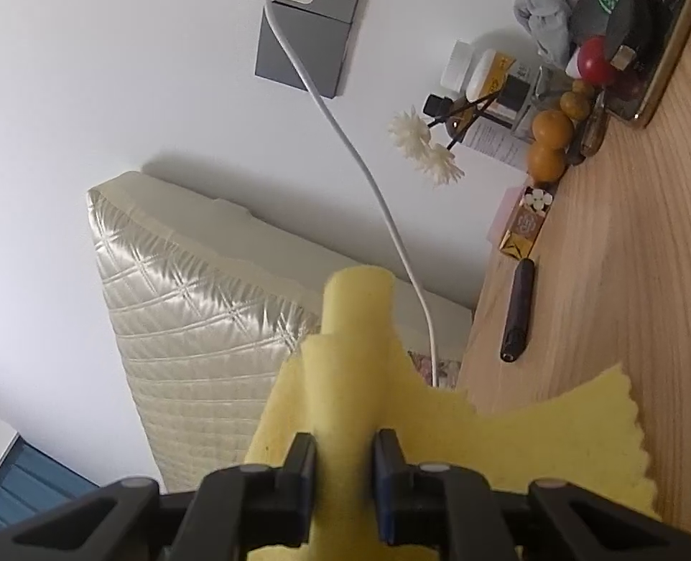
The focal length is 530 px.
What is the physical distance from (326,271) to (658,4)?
447 mm

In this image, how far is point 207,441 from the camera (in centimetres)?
90.6

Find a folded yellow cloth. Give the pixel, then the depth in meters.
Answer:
(349, 359), 0.141 meters

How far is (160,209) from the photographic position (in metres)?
0.613

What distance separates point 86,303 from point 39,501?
2217 mm

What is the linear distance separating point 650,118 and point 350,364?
18.7 cm

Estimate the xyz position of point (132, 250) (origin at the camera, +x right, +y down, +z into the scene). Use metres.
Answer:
(-0.255, -0.039, 0.611)

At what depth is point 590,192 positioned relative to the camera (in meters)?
0.273

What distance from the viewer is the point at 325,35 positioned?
447 mm

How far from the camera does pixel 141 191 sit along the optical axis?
626 mm

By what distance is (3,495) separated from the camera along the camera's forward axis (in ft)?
7.914

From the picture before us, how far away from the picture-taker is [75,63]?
563 mm

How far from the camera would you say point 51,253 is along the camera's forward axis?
2.970 feet

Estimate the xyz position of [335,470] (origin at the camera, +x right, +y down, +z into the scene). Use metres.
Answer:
(-0.002, 0.040, 0.109)

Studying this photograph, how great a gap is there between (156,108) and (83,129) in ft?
0.475

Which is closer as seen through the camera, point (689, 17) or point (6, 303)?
point (689, 17)

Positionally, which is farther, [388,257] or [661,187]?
[388,257]

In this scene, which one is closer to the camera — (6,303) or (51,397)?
(6,303)
